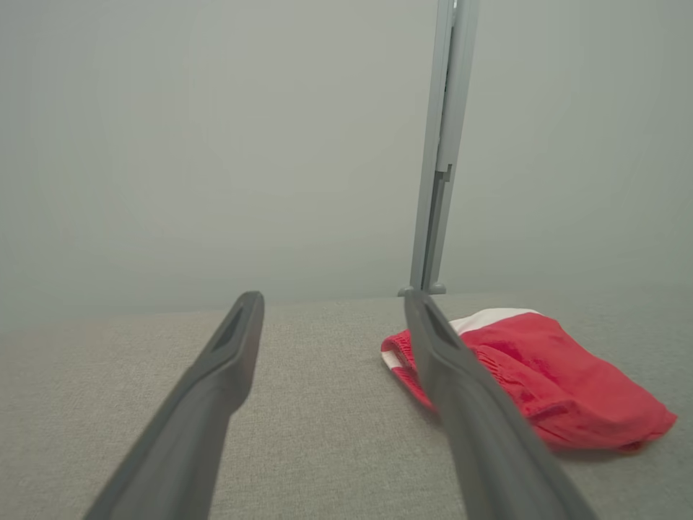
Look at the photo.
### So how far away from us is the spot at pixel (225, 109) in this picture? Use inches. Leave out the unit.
21.8

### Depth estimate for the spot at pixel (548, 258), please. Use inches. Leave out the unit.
31.3

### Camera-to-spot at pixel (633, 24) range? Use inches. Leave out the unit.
24.5

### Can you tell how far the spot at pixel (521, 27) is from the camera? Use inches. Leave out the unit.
23.9

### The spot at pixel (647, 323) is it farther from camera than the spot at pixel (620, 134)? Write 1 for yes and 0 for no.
0

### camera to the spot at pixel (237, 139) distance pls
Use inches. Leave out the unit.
22.6

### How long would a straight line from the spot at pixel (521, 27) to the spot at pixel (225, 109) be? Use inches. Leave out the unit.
20.8

